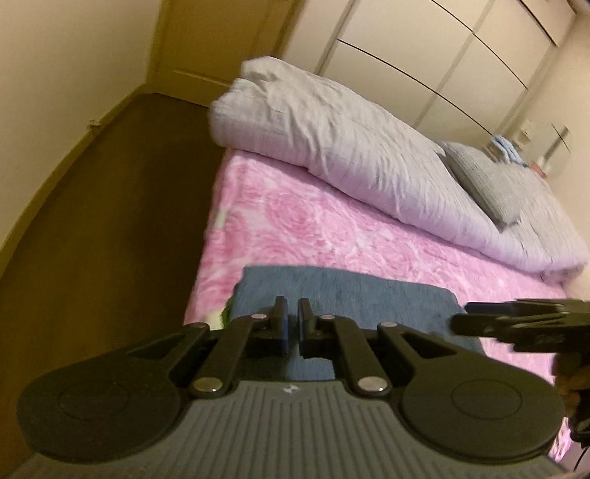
Q1. distance from the spot at pixel column 346, row 338 to the spot at pixel column 335, row 209?
(A) 97.0 centimeters
(B) 289.8 centimeters
(C) 56.2 centimeters
(D) 167.7 centimeters
A1. (C) 56.2 centimeters

Q2. distance from the spot at pixel column 364, row 126 to the spot at pixel column 77, row 247?
(A) 223.3 centimeters
(B) 112.0 centimeters
A2. (B) 112.0 centimeters

Q3. distance from the spot at pixel column 256, row 205 to the spot at pixel column 87, row 124?
(A) 122.7 centimeters
(B) 54.4 centimeters
(C) 81.7 centimeters
A3. (A) 122.7 centimeters

Q4. Which is the far one, the spot at pixel column 256, row 205 or the spot at pixel column 77, row 247?
(A) the spot at pixel column 256, row 205
(B) the spot at pixel column 77, row 247
A4. (B) the spot at pixel column 77, row 247

